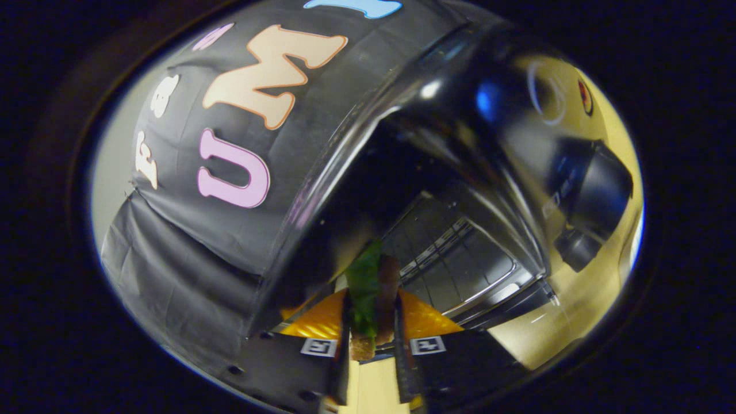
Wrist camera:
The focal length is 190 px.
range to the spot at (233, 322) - 45.6 centimetres
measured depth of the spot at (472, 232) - 18.4 centimetres
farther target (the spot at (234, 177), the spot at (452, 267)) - the spot at (234, 177)
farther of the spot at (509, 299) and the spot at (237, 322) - the spot at (237, 322)
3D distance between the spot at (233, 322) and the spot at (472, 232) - 84.3 centimetres
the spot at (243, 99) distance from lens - 32.7 centimetres
